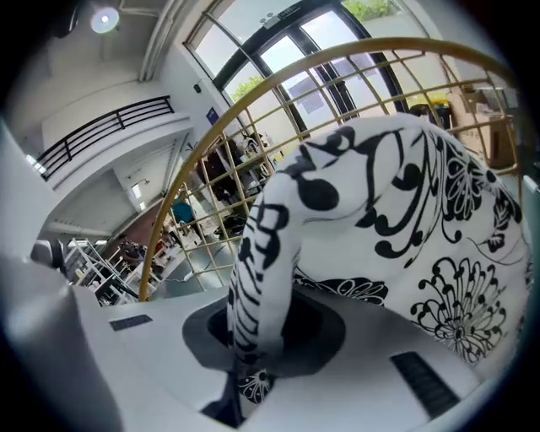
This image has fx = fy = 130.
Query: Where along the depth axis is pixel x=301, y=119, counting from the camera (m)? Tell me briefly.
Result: Along the camera's viewing axis, pixel x=301, y=119 is 1.72 metres out.
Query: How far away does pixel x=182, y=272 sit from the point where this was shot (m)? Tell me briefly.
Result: The distance from the camera to pixel x=182, y=272 is 1.65 metres.
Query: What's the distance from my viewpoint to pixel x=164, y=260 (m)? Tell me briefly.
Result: Measured from the camera, pixel x=164, y=260 is 4.03 metres away.
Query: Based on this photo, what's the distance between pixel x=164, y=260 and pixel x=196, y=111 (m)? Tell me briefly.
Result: Taking depth into account, pixel x=164, y=260 and pixel x=196, y=111 are 5.05 metres apart.
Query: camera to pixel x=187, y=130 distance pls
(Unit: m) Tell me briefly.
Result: From the lens, pixel x=187, y=130 is about 2.40 metres away.
